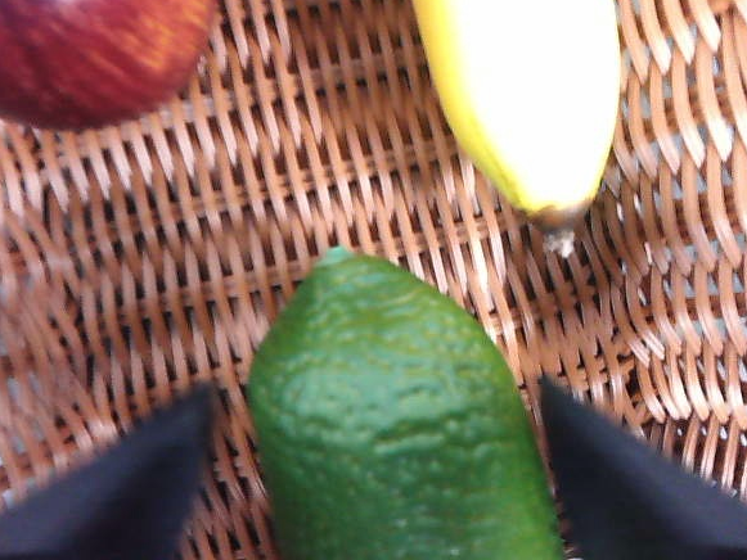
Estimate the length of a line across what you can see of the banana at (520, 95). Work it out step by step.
Actual size ≈ 3.4 cm
Edges: (441, 103), (619, 86)
Size in pixels = sqrt((619 - 441)^2 + (103 - 86)^2) = 179 px
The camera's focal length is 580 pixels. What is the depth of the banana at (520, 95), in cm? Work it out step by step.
Depth = focal length * actual size / size in pixels = 580 * 3.4 / 179 = 11.0 cm
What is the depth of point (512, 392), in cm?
10.2
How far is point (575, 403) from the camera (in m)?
0.098
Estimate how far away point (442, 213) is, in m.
0.147
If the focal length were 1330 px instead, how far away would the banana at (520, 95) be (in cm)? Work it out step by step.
Depth = focal length * actual size / size in pixels = 1330 * 3.4 / 179 = 25.3 cm
